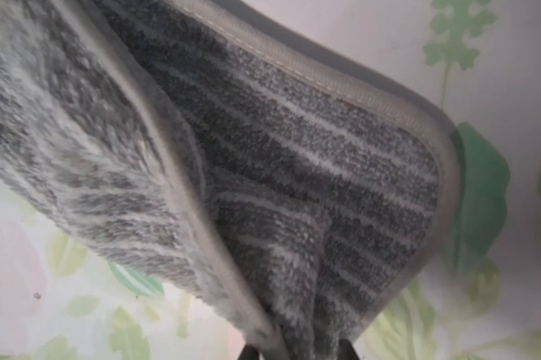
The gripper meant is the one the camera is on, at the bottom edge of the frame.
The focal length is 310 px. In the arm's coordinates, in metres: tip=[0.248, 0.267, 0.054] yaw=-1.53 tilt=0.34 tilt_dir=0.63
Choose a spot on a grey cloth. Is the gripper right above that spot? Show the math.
Grey cloth: pixel (0, 50)
Spot straight below the gripper: (290, 352)
Error right in the image ≈ -0.106 m
Error up in the image ≈ 0.085 m
Image right, in the arm's axes = (cos(yaw), sin(yaw)) = (cos(-1.53), sin(-1.53)) = (0.041, -0.999)
Image up, in the arm's axes = (-sin(yaw), cos(yaw)) = (0.999, 0.041)
Move = error right * image right + error up * image up = -0.106 * (0.041, -0.999) + 0.085 * (0.999, 0.041) = (0.081, 0.109) m
Target = tip + move = (0.248, 0.267) + (0.081, 0.109) = (0.329, 0.376) m
Length of the move = sqrt(0.081^2 + 0.109^2) = 0.136 m
Lined up (within 0.02 m)? 0.136 >= 0.02, so no
